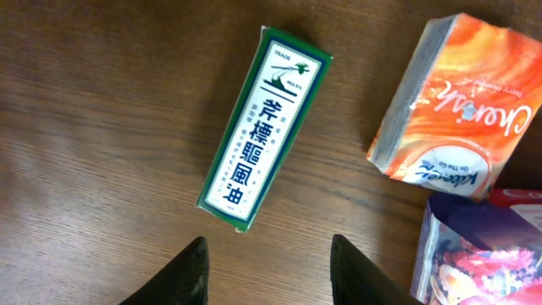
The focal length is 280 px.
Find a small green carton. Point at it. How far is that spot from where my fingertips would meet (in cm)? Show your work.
Where the fingertips would meet: pixel (269, 250), depth ≈ 9.5 cm
Small green carton: pixel (290, 63), depth ≈ 11.9 cm
Forward = object depth - fingertip depth = 11.9 - 9.5 = 2.4 cm
Right of the fingertips ≈ 0.9 cm
Down from the fingertips ≈ -7.2 cm
Distance = √(forward² + right² + down²) = √(2.4² + 0.9² + (-7.2)²) = 7.6 cm
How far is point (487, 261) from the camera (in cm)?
10.6
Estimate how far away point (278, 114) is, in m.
0.125
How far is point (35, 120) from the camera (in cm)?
16.4
